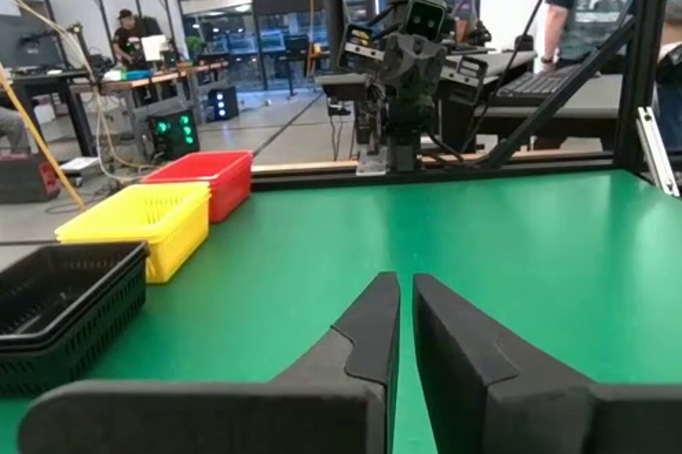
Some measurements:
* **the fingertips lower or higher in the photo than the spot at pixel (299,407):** Higher
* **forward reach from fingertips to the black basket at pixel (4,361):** 0.156 m
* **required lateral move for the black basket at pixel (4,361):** Left
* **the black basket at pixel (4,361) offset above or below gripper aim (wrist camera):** 0.142 m down
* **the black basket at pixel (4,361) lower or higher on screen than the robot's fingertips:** Lower
